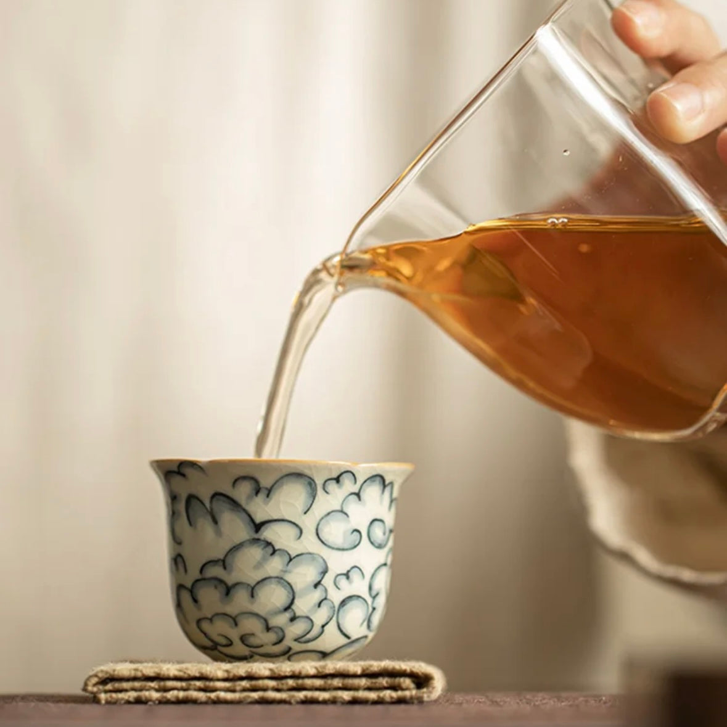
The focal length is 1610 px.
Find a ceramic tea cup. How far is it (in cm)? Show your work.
Position in the image: (280, 553)
Edge pixels: (171, 553), (389, 553)
Apparent size = 389 − 171 = 218 px
Real size ≈ 5.9 cm
Depth = focal length × real size ÷ apparent size = 1610 × 5.9 ÷ 218 = 43.6 cm
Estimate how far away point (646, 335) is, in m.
0.41
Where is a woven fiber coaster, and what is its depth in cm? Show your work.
Position in the image: (267, 682)
Edge pixels: (84, 685), (441, 682)
Apparent size = √((441 − 84)² + (685 − 682)²) = 357 px
Real size ≈ 8.8 cm
Depth = focal length × real size ÷ apparent size = 1610 × 8.8 ÷ 357 = 39.7 cm
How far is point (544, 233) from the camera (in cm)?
41.8
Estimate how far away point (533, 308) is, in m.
0.43
